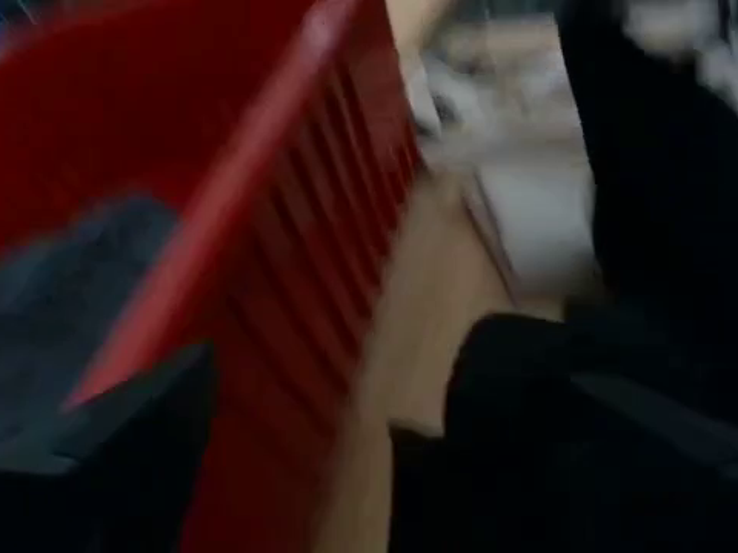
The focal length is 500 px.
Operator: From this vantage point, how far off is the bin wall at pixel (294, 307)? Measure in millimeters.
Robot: ~253 mm
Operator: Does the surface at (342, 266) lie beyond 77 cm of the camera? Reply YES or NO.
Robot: NO
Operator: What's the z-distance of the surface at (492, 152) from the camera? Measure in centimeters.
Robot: ~48.8 cm
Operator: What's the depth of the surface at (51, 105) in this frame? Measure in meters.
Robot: ~0.531 m
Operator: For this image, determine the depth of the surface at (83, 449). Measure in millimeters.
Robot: ~57 mm
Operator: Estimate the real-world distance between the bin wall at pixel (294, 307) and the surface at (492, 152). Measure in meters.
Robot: ~0.312 m
